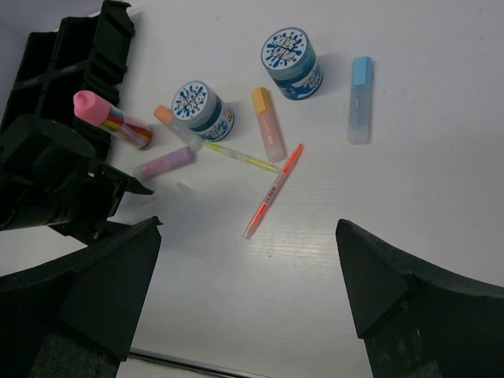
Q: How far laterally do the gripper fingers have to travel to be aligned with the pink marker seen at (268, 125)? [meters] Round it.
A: Close to 0.02 meters to the right.
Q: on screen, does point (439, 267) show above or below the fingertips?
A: Point (439, 267) appears below the fingertips in the 2D image.
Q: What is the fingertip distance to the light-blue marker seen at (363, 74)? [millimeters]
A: About 314 millimeters from the light-blue marker seen at (363, 74).
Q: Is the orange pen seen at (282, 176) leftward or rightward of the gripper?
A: I'm going with right.
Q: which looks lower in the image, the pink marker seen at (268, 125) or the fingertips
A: The fingertips are lower in the image.
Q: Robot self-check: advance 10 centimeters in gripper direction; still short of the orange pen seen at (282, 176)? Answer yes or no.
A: yes
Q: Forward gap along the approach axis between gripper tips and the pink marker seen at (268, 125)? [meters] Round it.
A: I'd say 0.26 meters.
